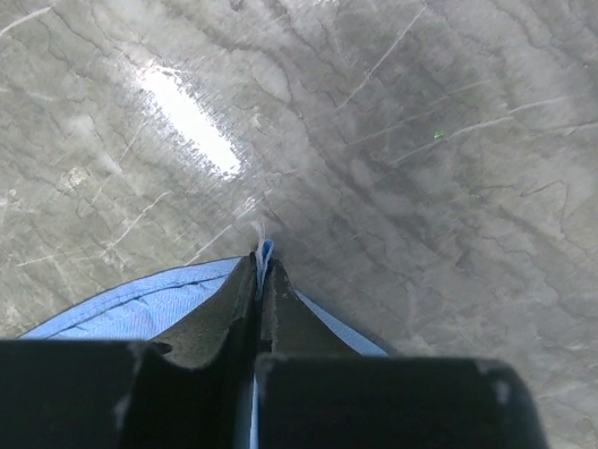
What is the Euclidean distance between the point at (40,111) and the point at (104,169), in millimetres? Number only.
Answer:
27
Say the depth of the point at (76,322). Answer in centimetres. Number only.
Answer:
17.3
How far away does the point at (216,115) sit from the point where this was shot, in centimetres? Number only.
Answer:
13.5
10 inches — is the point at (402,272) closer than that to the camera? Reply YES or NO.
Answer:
YES
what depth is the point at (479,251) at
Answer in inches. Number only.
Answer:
5.6
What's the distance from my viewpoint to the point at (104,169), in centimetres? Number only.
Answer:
14.5
